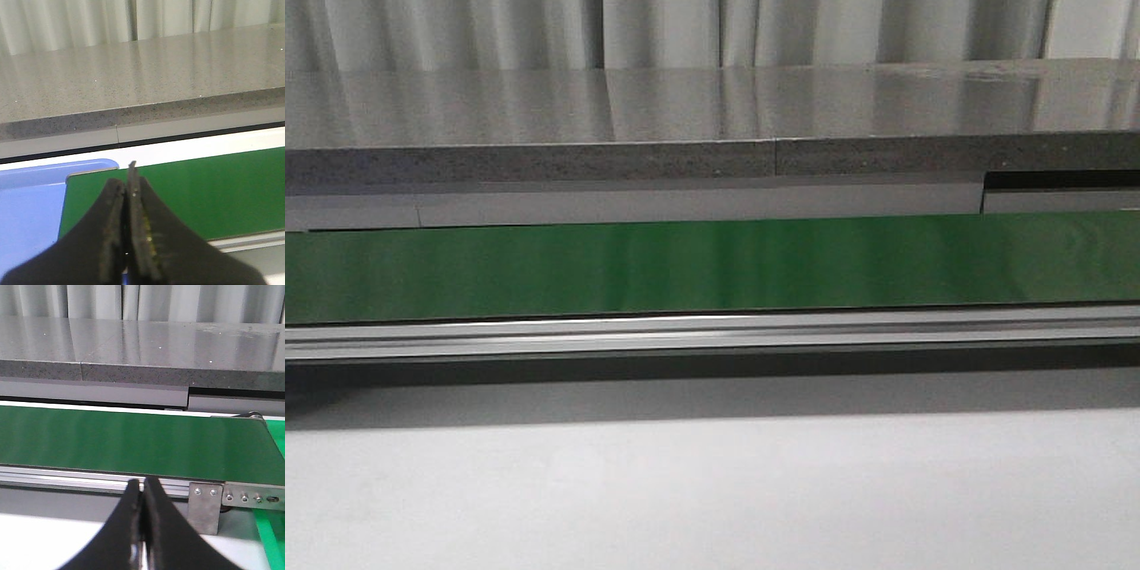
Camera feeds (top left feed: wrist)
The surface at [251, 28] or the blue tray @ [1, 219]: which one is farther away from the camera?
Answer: surface at [251, 28]
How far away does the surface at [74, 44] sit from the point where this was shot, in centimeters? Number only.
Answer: 112.8
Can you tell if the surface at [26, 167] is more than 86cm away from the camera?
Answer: nope
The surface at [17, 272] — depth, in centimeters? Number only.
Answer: 6.0
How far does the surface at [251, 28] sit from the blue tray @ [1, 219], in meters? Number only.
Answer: 1.096
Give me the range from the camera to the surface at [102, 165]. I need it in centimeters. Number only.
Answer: 52.5
